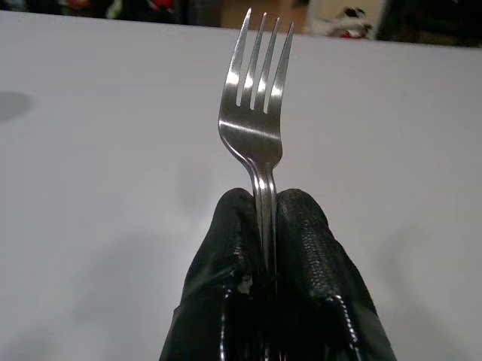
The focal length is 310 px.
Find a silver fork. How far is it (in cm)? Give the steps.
Location: (248, 128)
Edges: (222, 140), (281, 144)
Size in the image = √((281 - 222)² + (144 - 140)²) = 59 px
Real size ≈ 2.2 cm
Depth = focal length × real size / size in the image = 310 × 2.2 / 59 = 11.6 cm
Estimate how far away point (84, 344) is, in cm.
15.2
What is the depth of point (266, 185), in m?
0.099
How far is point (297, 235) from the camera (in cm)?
7.2
